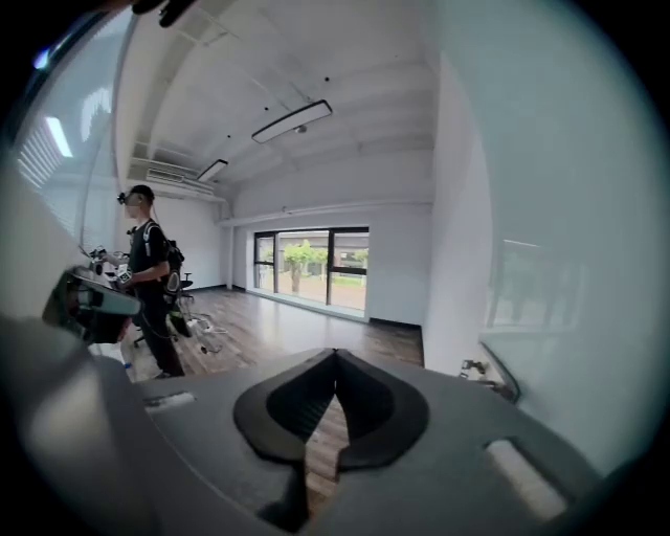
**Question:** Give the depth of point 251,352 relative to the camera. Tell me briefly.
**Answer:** The range from the camera to point 251,352 is 1.631 metres.

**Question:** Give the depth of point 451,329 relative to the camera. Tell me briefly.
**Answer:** The range from the camera to point 451,329 is 0.848 metres.

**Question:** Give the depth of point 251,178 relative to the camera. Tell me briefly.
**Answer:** The range from the camera to point 251,178 is 3.600 metres.

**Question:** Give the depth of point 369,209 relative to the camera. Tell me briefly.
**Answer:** The range from the camera to point 369,209 is 2.557 metres.

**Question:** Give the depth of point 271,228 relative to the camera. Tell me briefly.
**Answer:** The range from the camera to point 271,228 is 3.587 metres.

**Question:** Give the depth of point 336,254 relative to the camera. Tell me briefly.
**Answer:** The range from the camera to point 336,254 is 3.163 metres.

